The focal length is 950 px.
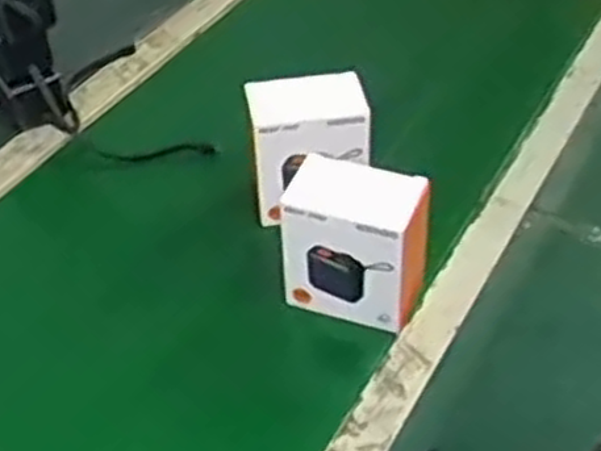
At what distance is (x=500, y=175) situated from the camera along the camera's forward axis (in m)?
0.872

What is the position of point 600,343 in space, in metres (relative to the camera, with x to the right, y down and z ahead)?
(0.233, 0.092, 0.722)

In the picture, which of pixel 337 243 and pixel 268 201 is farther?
pixel 268 201

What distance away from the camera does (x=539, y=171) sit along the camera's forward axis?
2.839ft

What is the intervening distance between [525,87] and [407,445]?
0.854 m

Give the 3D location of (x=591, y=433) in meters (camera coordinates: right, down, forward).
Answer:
(0.212, 0.152, 0.678)

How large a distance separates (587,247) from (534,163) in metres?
0.112

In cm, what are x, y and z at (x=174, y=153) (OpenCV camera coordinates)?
(-12.1, -6.9, 92.0)

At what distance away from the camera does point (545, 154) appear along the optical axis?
87.2 centimetres

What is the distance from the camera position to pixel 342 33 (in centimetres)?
142.0

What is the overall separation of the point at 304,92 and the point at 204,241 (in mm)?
206

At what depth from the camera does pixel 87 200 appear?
0.927 metres

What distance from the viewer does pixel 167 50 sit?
3.339 ft

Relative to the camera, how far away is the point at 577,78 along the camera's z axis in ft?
3.215

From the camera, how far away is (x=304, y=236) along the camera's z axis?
716mm

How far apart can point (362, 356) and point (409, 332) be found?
61 mm

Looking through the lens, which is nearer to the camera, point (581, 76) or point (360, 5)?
point (581, 76)

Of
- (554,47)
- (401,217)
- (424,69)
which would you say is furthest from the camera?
(424,69)

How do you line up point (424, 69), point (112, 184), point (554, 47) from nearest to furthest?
point (112, 184) < point (554, 47) < point (424, 69)

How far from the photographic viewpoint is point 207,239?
3.037ft

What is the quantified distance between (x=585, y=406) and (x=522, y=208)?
206 millimetres

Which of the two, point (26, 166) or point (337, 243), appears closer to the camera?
point (337, 243)

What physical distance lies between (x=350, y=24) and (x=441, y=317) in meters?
0.757
